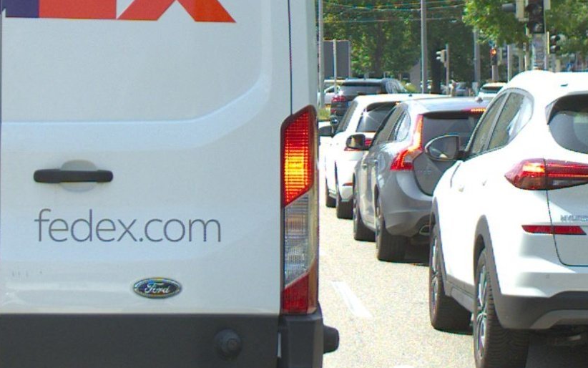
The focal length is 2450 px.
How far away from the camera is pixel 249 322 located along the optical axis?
729 centimetres

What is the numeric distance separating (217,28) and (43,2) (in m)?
0.53

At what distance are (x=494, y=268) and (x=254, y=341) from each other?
5.41m

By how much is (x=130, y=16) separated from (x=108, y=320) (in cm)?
90

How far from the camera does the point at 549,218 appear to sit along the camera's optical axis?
1249cm

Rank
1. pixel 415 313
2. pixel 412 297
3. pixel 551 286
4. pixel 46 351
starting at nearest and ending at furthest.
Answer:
pixel 46 351, pixel 551 286, pixel 415 313, pixel 412 297

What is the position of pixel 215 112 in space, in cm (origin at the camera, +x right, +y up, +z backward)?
(-23, 21, -731)

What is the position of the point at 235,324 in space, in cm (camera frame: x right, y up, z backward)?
(-17, -41, -729)

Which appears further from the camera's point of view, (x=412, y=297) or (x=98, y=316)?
(x=412, y=297)

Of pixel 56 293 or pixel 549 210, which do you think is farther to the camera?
pixel 549 210

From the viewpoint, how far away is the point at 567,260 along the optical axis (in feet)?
40.8

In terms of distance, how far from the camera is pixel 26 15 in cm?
727

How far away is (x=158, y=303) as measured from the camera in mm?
7263

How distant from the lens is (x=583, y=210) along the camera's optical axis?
12.4m

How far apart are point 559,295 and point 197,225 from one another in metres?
5.42

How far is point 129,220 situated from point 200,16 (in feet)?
2.09

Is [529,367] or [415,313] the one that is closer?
[529,367]

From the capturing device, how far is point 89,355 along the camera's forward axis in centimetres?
723

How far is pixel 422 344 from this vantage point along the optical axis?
592 inches

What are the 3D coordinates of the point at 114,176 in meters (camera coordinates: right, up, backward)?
(-0.53, 0.02, -7.28)

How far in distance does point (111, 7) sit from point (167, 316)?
3.04ft

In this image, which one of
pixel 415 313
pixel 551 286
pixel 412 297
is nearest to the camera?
pixel 551 286

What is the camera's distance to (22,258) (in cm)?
721
